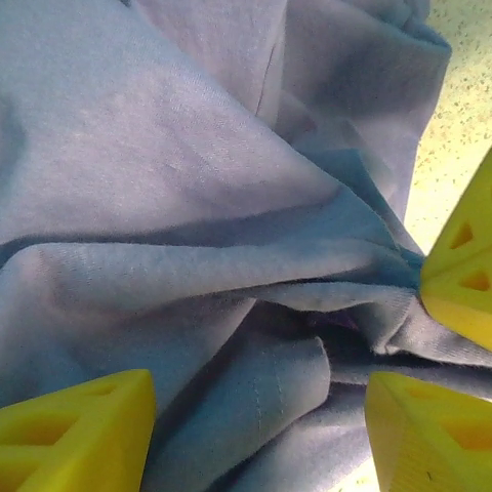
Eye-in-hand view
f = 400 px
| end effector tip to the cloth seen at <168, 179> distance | 6.7cm |
